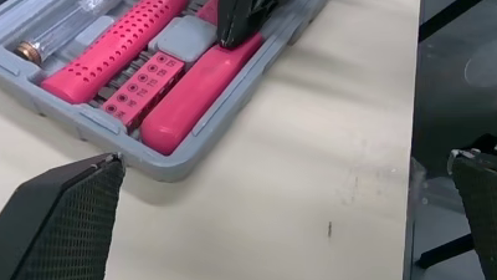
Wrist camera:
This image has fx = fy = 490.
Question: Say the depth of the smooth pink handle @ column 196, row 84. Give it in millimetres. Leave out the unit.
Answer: 232

